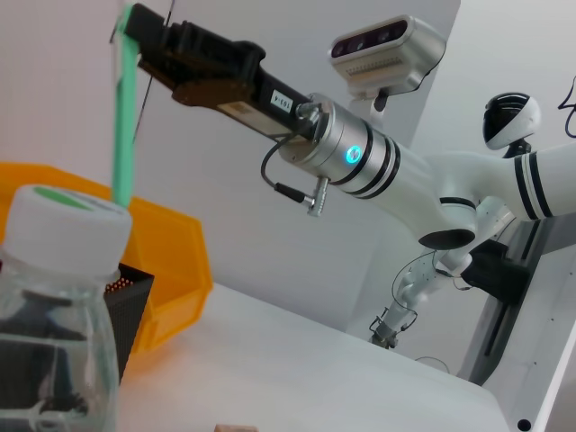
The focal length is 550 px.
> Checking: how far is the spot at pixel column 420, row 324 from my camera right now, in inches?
Around 103.0 in.
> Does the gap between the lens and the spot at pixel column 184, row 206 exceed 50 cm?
Yes.
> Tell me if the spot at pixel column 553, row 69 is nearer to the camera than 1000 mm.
No.
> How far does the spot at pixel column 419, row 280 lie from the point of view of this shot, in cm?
Around 196.9 cm.
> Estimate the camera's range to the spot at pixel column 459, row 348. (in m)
Around 2.586 m.
